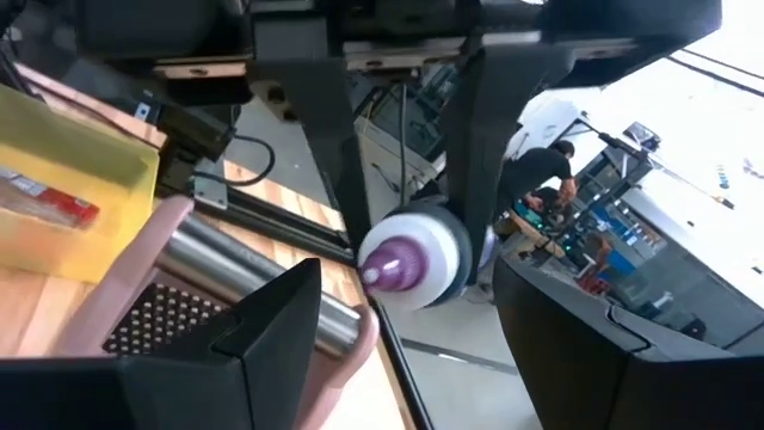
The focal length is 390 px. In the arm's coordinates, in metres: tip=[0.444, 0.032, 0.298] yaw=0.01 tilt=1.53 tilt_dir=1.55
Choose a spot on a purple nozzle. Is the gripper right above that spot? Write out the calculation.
Purple nozzle: pixel (388, 268)
Spot straight below the gripper: (418, 278)
Offset right in the picture ≈ -0.012 m
Offset up in the picture ≈ -0.008 m, ignoring height (the point only appears above the landing spot because of the viewpoint)
Picture right, in the arm's axes = (cos(yaw), sin(yaw)) = (cos(0.01), sin(0.01)) = (1.000, 0.010)
Picture up, in the arm's axes = (-sin(yaw), cos(yaw)) = (-0.010, 1.000)
Move = offset right × picture right + offset up × picture up = -0.012 × (1.000, 0.010) + (-0.008) × (-0.010, 1.000) = (-0.012, -0.008) m
Target = tip + move = (0.444, 0.032) + (-0.012, -0.008) = (0.432, 0.024) m
Length of the move = √((-0.012)² + (-0.008)²) = 0.014 m
Lined up (within 0.02 m)? 0.014 < 0.02, so yes
